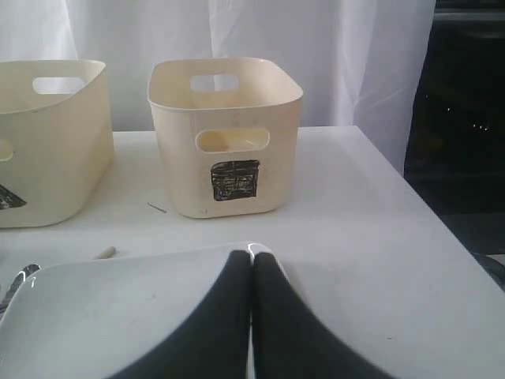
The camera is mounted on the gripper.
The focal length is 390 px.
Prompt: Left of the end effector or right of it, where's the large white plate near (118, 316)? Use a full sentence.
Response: With respect to the fingers, the large white plate near (118, 316) is located on the left.

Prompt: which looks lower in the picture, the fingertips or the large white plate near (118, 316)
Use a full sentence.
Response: In the picture, the large white plate near (118, 316) appears lower than the fingertips.

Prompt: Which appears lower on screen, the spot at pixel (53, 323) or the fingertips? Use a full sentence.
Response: In the image, the spot at pixel (53, 323) appears lower than the fingertips.

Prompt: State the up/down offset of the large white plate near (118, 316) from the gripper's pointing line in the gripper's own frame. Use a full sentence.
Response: Looking through the wrist camera, the vertical separation between the gripper's forward line and the large white plate near (118, 316) is 16.2 cm down.

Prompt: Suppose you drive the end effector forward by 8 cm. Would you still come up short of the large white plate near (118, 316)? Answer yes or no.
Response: Yes

